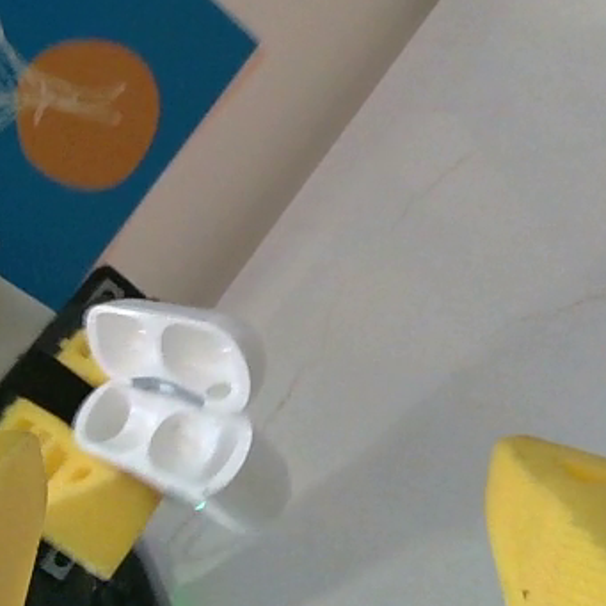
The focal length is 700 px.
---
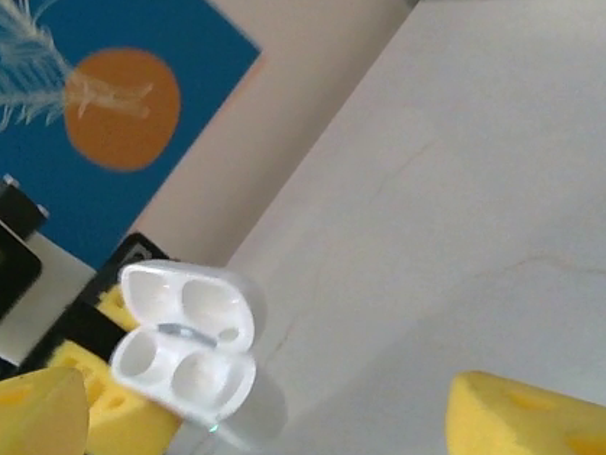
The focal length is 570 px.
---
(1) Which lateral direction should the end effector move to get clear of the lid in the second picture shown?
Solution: right
